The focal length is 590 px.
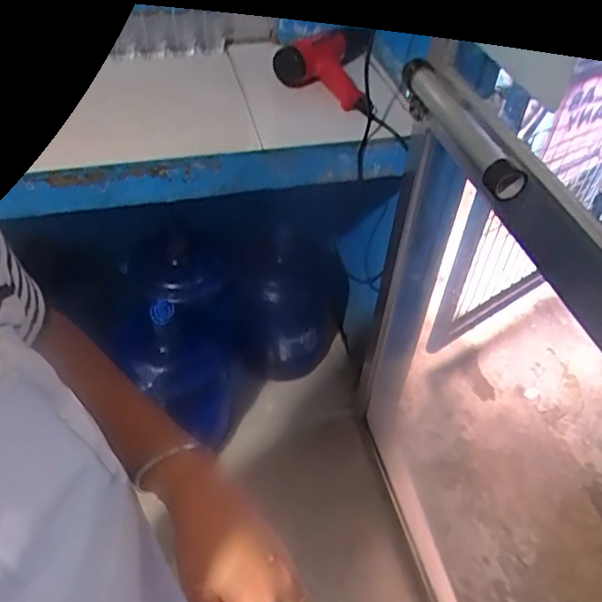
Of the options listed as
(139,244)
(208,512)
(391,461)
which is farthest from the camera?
(391,461)

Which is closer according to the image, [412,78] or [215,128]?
[412,78]

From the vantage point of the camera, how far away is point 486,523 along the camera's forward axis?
4.846 ft

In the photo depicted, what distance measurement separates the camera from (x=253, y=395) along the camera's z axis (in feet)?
5.261

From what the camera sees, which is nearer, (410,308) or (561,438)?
(410,308)

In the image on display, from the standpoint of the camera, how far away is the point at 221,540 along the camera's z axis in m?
0.385

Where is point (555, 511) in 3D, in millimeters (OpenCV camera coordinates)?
(693, 573, 1600)

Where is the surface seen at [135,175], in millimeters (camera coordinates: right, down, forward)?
(-276, -209, 978)

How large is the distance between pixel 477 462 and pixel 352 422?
1.343 feet

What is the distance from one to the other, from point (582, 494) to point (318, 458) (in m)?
0.719

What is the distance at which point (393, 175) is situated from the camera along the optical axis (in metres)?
1.135

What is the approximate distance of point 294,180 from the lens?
1.085 m

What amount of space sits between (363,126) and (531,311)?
1222mm

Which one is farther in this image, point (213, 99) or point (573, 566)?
point (573, 566)

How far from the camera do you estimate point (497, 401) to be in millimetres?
1740

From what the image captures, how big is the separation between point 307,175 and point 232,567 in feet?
2.737

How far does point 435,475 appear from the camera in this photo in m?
1.572

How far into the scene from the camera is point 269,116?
1156mm

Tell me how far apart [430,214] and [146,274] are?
723 millimetres

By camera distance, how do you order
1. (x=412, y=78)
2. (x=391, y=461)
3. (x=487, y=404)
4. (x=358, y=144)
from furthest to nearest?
(x=487, y=404), (x=391, y=461), (x=358, y=144), (x=412, y=78)

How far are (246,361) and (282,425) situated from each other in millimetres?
272

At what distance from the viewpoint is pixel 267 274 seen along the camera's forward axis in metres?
1.458

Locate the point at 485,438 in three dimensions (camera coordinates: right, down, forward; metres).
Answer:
(0.532, 0.395, 1.691)
